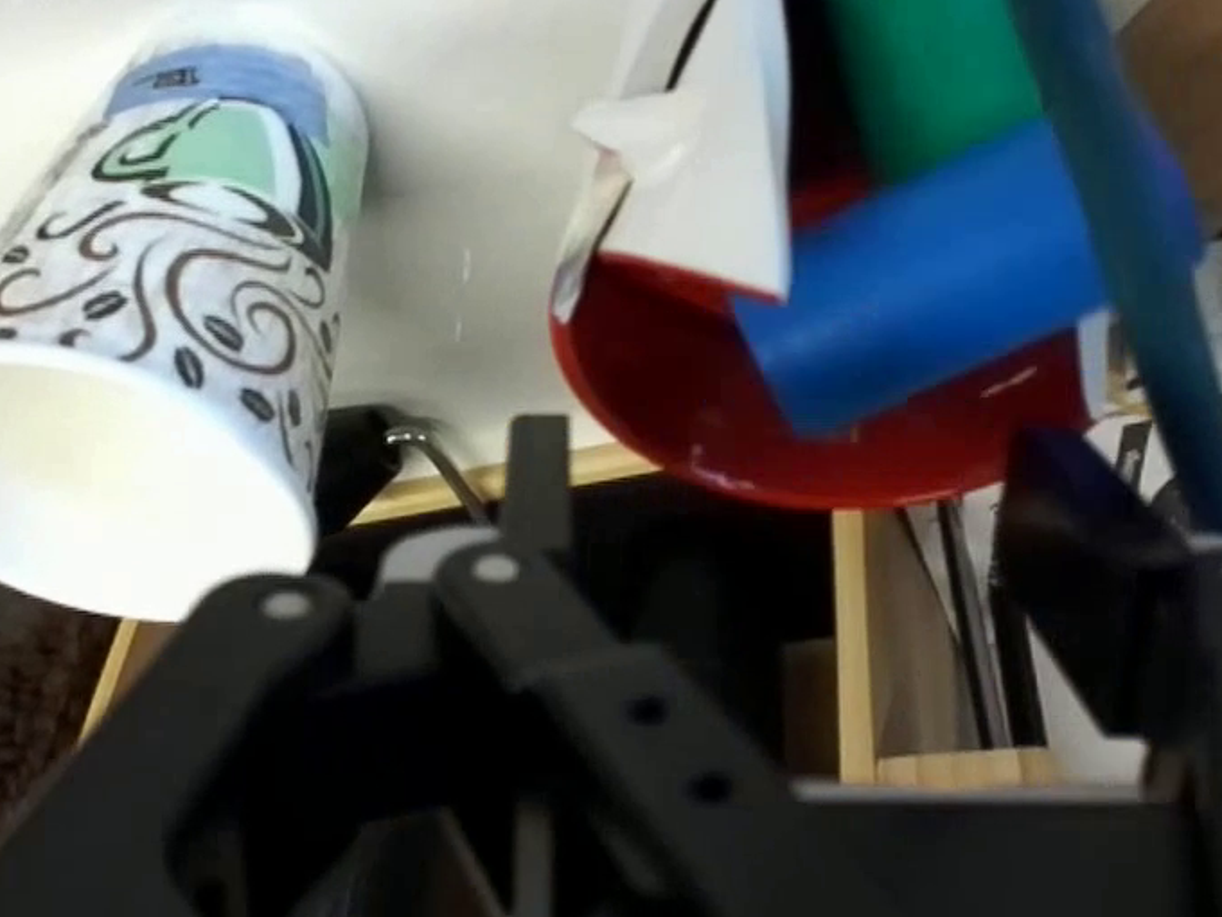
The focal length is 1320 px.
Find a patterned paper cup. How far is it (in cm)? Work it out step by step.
Position in the image: (81, 439)
Edges: (63, 602), (134, 67)
Size in the image = sqrt((134 - 63)**2 + (602 - 67)**2) = 540 px
Physical size ~ 11.7 cm
Depth = focal length * physical size / size in the image = 1320 * 11.7 / 540 = 28.6 cm
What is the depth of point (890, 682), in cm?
33.0
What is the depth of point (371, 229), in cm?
34.8
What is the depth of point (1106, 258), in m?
0.149
